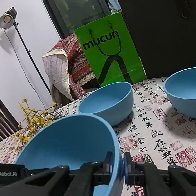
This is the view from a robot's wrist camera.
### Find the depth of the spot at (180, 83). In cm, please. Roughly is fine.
34 centimeters.

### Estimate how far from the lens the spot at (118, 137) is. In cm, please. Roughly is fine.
35 centimeters.

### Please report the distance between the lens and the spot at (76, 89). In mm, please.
986 millimeters.

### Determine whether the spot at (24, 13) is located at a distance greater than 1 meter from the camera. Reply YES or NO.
YES.

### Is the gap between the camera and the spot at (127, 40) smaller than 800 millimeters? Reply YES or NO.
YES.

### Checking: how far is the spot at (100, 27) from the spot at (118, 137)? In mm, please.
374 millimeters.

